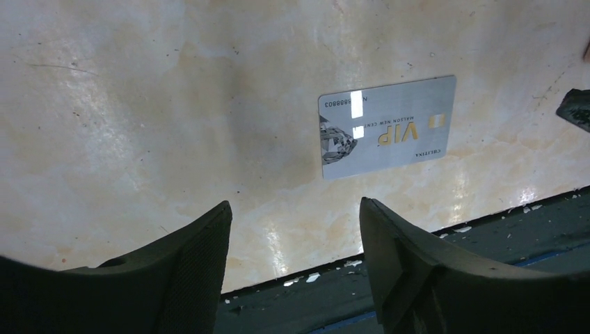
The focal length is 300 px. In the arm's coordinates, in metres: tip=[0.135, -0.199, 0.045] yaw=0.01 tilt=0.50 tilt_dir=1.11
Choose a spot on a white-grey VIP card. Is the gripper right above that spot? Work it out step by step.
White-grey VIP card: pixel (384, 123)
Spot straight below the gripper: (285, 175)
Error right in the image ≈ 0.060 m
Error up in the image ≈ 0.029 m
Image right, in the arm's axes = (cos(yaw), sin(yaw)) = (cos(0.01), sin(0.01)) = (1.000, 0.010)
Image up, in the arm's axes = (-sin(yaw), cos(yaw)) = (-0.010, 1.000)
Move = error right · image right + error up · image up = 0.060 · (1.000, 0.010) + 0.029 · (-0.010, 1.000) = (0.060, 0.030) m
New position = tip + move = (0.135, -0.199) + (0.060, 0.030) = (0.195, -0.169) m
Distance to move = √(0.060² + 0.030²) = 0.067 m
Lined up (within 0.02 m)? 0.067 ≥ 0.02, so no
